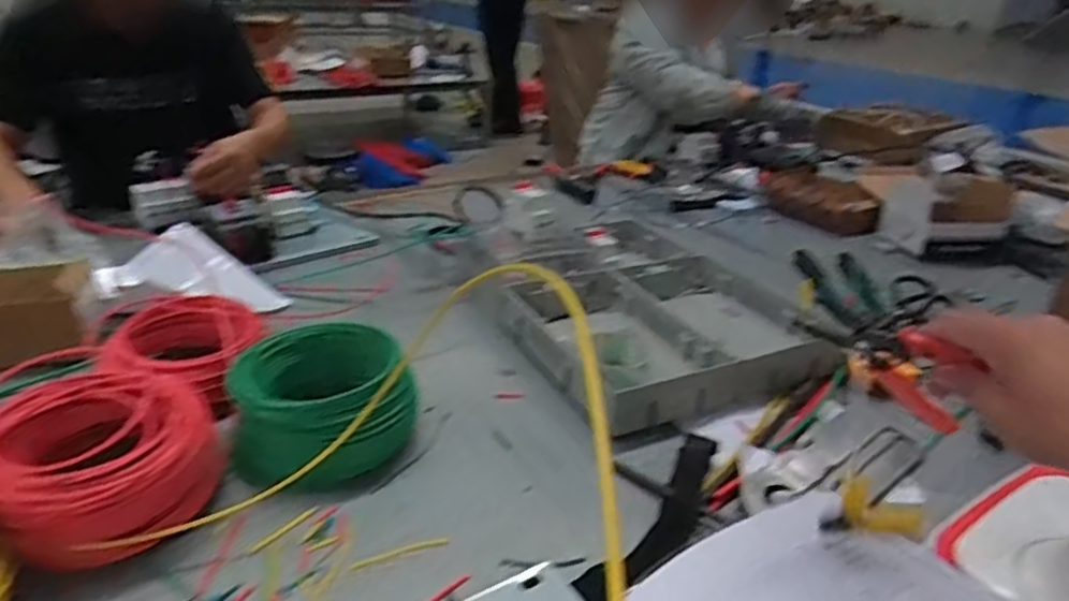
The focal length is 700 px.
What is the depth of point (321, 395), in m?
0.699
